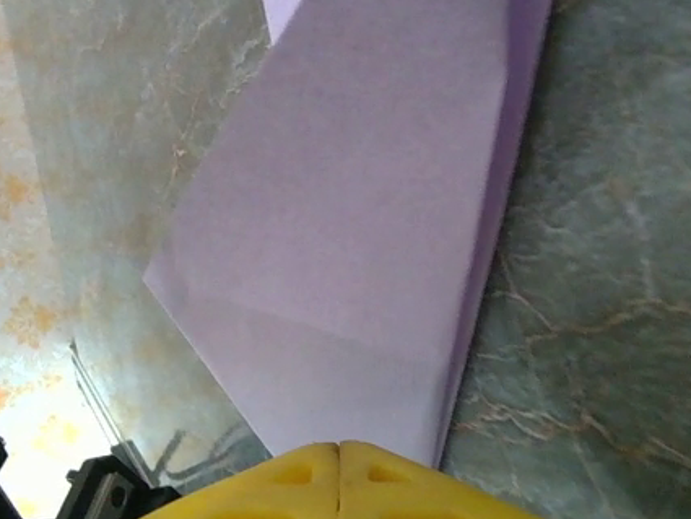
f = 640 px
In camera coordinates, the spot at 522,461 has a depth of 105mm.
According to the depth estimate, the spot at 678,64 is 67mm from the camera.
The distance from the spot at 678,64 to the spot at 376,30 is 48mm.
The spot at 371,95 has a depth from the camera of 105mm.
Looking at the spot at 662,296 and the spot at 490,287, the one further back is the spot at 490,287.
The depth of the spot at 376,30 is 100mm.
